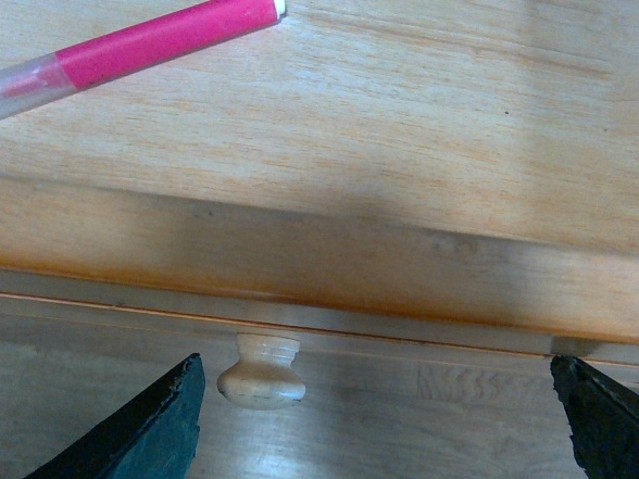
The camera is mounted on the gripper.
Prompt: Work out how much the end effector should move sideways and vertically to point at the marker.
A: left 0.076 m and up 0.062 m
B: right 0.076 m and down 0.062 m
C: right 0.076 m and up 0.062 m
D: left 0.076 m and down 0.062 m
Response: A

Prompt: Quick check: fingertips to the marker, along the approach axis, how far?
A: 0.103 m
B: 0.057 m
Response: A

